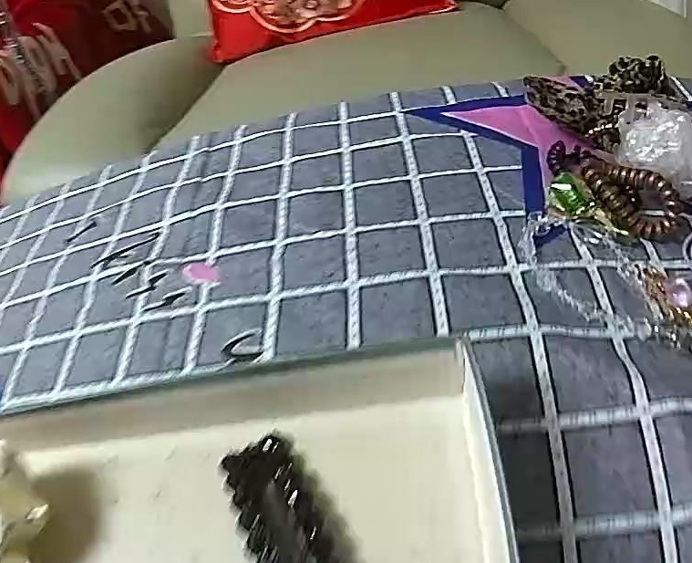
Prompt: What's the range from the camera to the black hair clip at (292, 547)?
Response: 0.174 metres

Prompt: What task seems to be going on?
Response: Sorting hair accessories and jewelry

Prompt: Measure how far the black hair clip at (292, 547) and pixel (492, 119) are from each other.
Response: 0.305 metres

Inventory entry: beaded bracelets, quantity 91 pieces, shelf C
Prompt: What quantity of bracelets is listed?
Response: 91 pieces

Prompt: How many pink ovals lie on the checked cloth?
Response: One

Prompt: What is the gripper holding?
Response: Nothing that can be seen

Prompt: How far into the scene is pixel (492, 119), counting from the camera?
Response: 0.367 metres

